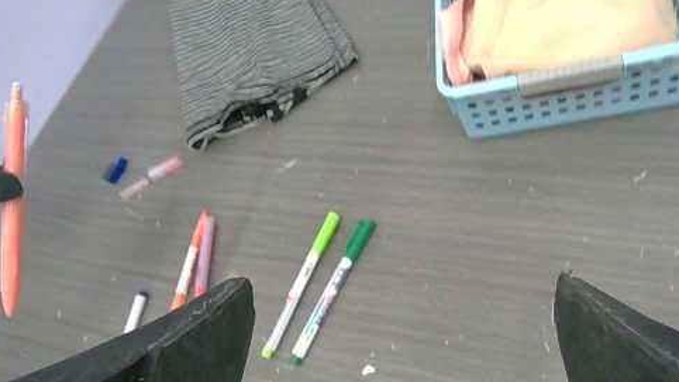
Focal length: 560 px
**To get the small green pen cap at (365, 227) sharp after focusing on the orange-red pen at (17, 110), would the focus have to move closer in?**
no

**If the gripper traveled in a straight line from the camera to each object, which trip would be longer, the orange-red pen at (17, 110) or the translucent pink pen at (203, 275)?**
the translucent pink pen

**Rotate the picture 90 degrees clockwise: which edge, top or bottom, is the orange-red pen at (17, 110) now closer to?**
top

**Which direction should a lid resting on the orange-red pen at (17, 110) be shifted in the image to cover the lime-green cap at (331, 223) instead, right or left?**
right

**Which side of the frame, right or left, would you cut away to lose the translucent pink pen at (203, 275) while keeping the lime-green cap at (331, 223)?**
left

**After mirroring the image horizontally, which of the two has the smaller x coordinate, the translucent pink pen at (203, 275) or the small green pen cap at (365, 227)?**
the small green pen cap

